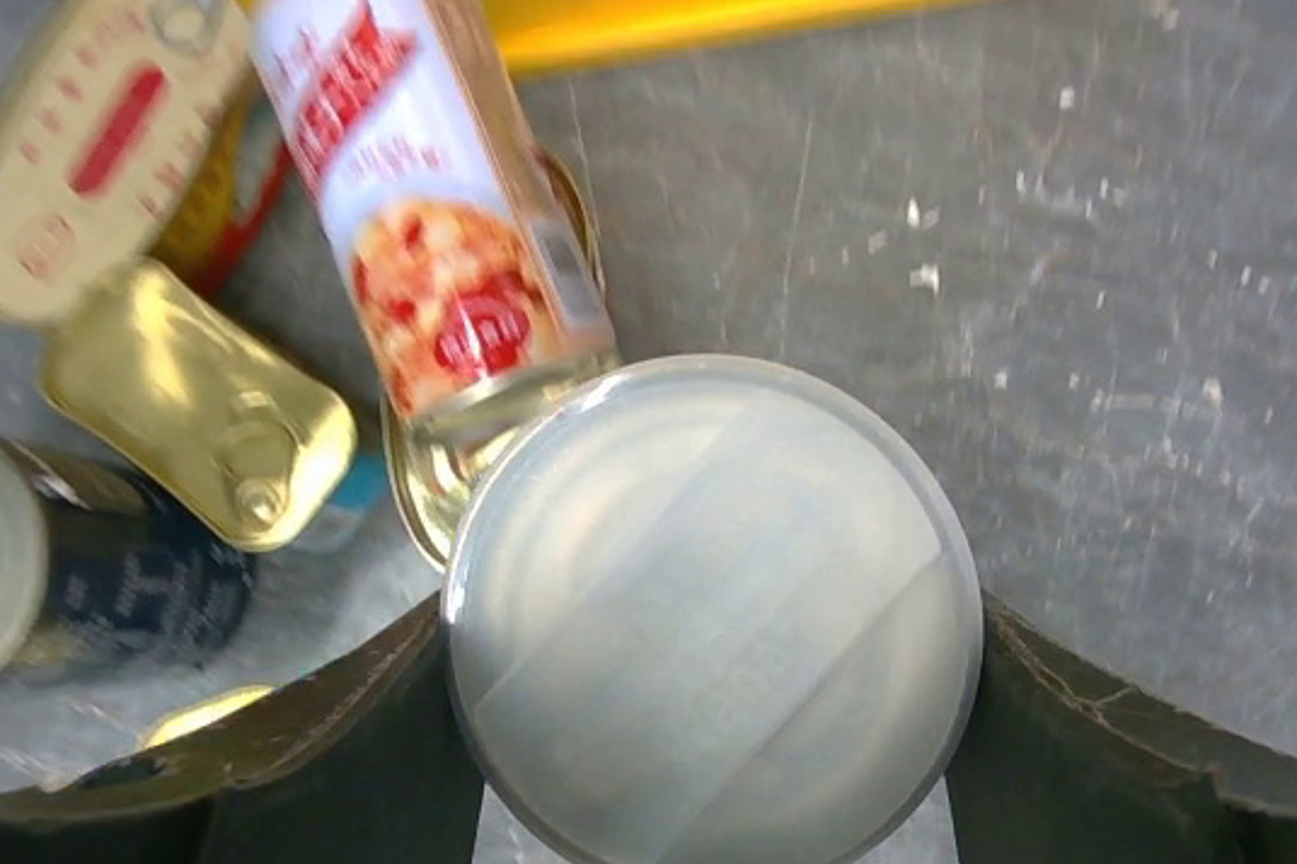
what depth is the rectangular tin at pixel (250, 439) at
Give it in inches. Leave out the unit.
11.4

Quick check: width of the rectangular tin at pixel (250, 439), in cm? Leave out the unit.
5.2

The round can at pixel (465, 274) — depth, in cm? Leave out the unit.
23.6

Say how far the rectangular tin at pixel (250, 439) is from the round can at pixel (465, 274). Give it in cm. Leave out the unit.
10.4

